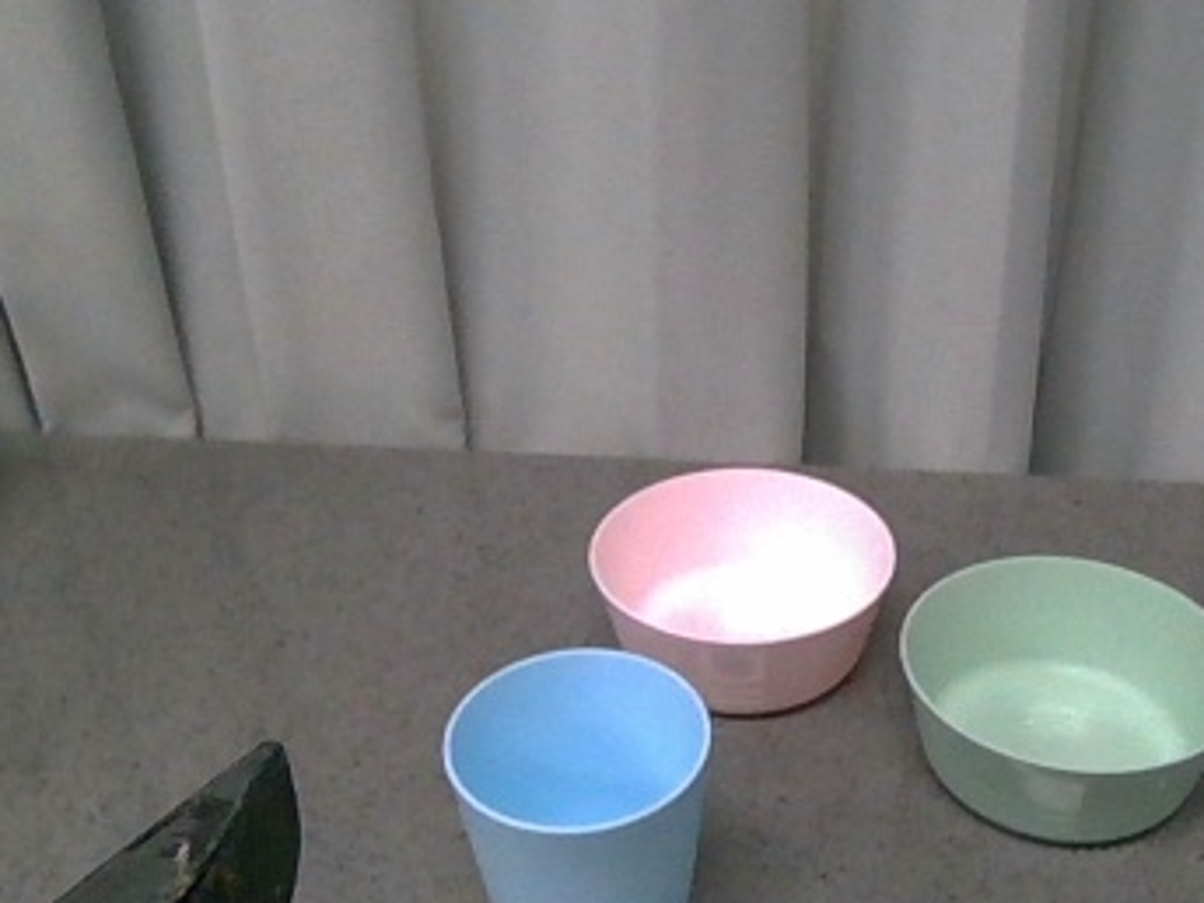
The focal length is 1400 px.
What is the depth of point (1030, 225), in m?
0.63
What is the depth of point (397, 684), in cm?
55.5
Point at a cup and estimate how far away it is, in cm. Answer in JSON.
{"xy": [579, 747], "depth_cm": 45.0}
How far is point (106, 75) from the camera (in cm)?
63.1
